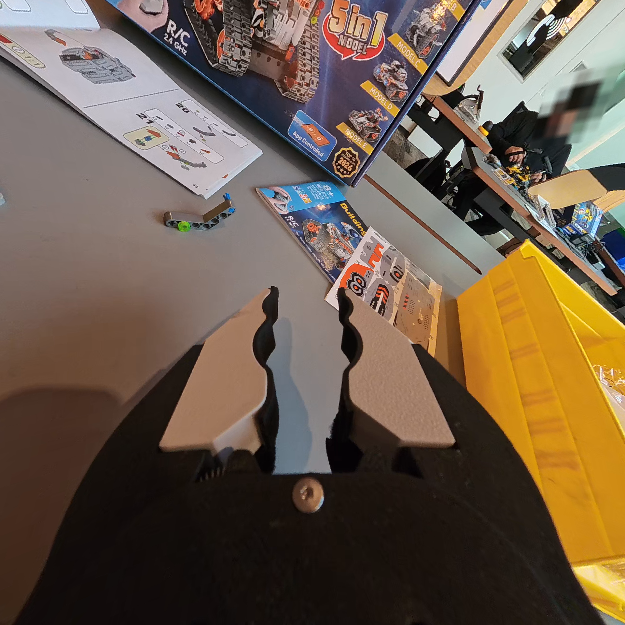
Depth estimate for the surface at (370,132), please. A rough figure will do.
0.29 metres, roughly.
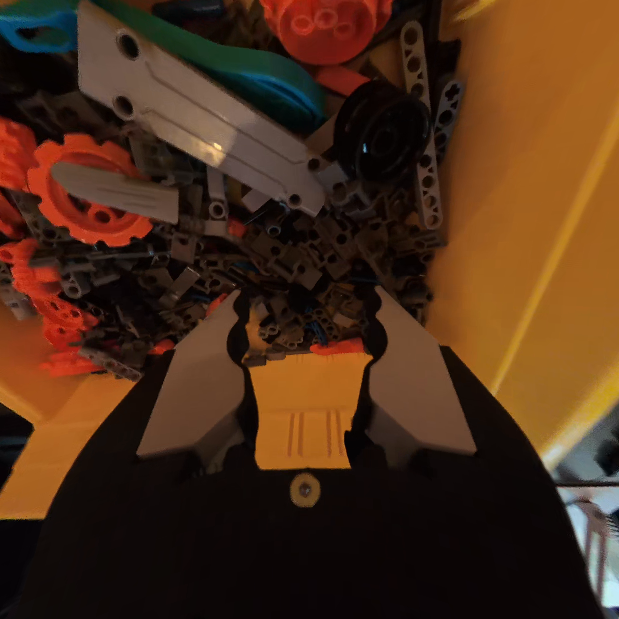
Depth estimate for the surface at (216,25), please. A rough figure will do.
0.09 metres, roughly.
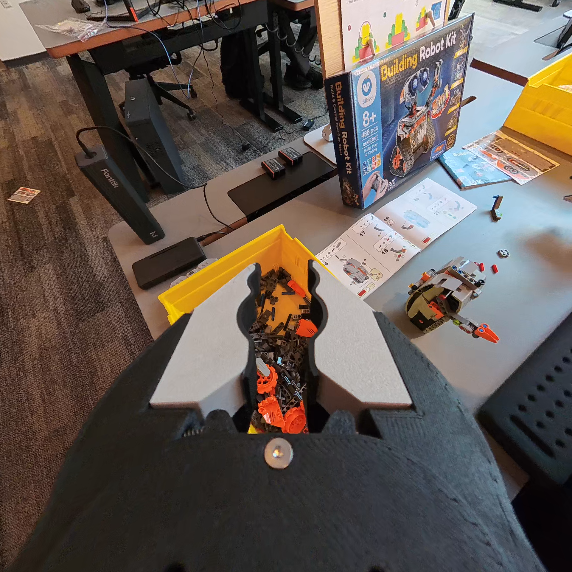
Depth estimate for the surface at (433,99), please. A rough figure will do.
0.47 metres, roughly.
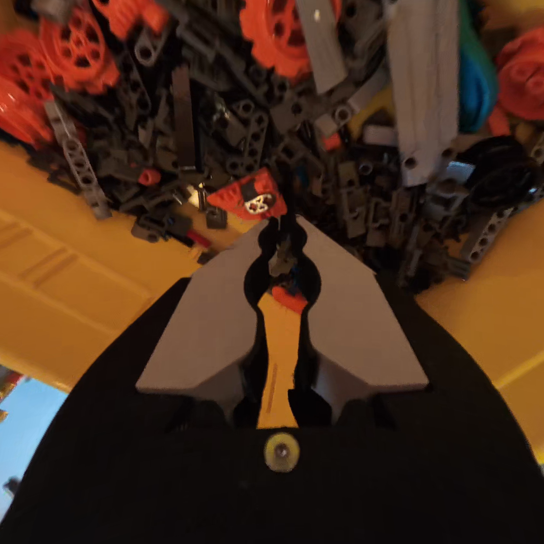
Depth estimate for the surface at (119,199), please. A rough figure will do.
0.15 metres, roughly.
